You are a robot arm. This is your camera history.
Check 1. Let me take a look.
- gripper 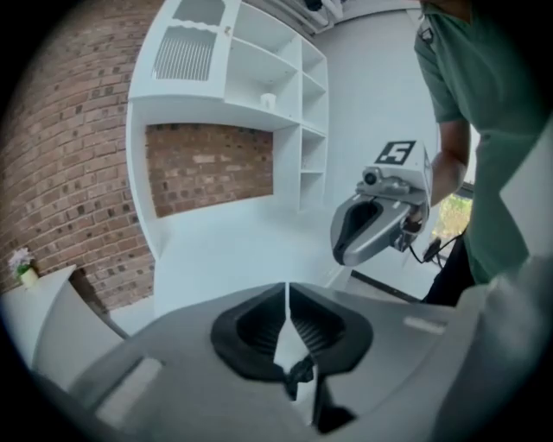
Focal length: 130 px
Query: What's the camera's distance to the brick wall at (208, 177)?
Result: Somewhere near 66.3 centimetres.
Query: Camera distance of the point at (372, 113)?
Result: Maybe 73.3 centimetres.
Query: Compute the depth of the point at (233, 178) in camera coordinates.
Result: It's 77.6 centimetres away.
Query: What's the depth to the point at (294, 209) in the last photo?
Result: Around 80.3 centimetres.
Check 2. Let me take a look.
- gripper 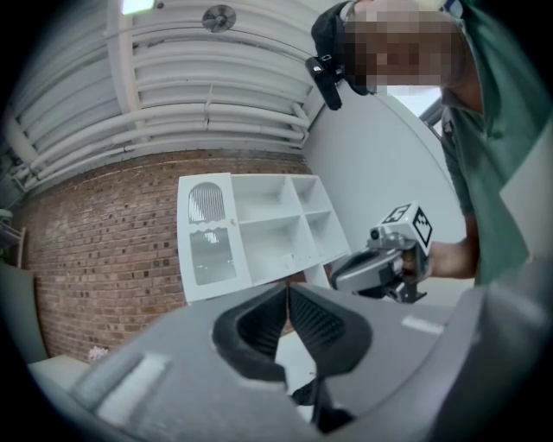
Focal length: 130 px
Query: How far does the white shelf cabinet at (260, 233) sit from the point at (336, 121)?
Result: It's about 133.8 centimetres.
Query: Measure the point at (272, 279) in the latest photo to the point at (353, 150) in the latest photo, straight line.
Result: It's about 124.7 centimetres.
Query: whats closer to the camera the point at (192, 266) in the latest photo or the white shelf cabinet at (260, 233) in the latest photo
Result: Should be the point at (192, 266) in the latest photo.
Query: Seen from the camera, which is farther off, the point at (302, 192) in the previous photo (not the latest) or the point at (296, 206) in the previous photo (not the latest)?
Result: The point at (302, 192) in the previous photo (not the latest) is further.
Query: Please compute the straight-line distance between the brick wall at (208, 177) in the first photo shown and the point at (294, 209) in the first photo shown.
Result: Somewhere around 54.4 centimetres.
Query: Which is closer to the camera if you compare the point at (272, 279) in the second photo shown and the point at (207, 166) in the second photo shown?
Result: the point at (272, 279) in the second photo shown
